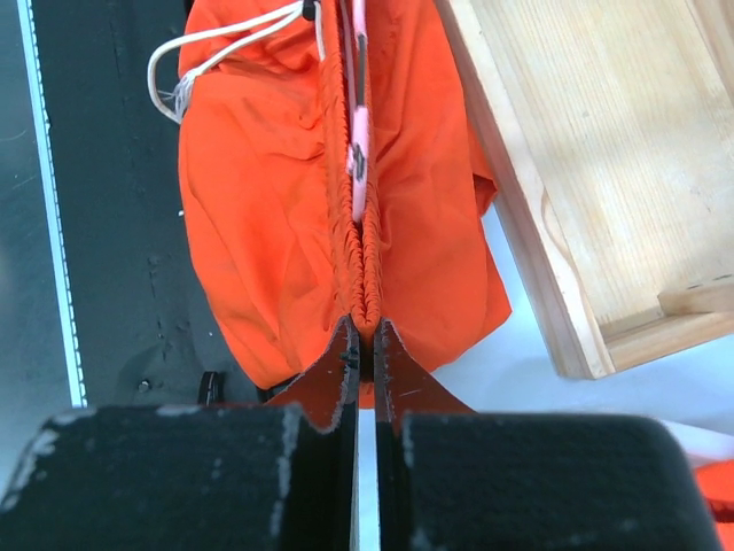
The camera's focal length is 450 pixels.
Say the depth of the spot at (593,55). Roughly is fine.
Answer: The spot at (593,55) sits about 37 cm away.
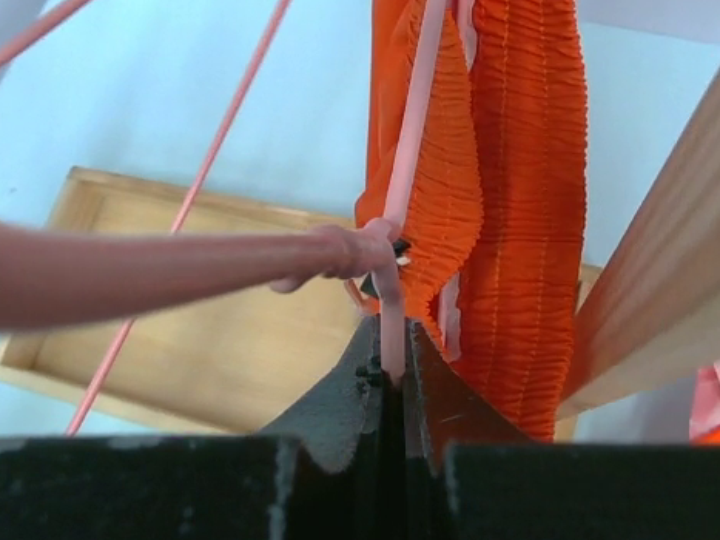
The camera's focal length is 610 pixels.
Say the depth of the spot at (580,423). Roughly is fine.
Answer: The spot at (580,423) sits about 54 cm away.
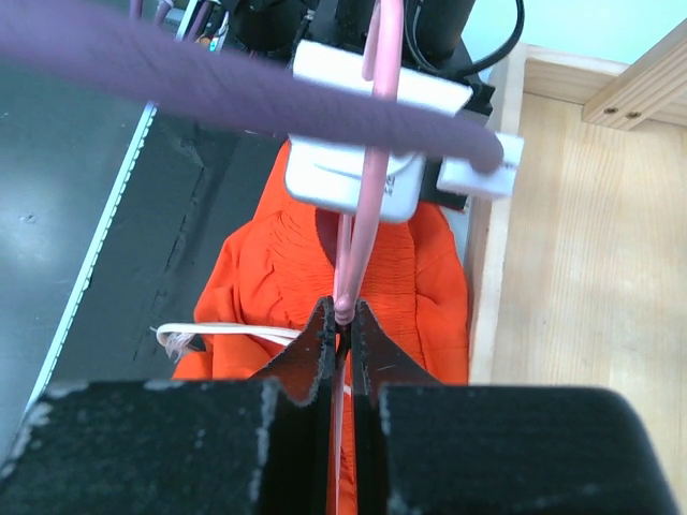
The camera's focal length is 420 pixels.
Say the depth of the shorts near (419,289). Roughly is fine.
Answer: The shorts near (419,289) sits about 33 cm away.
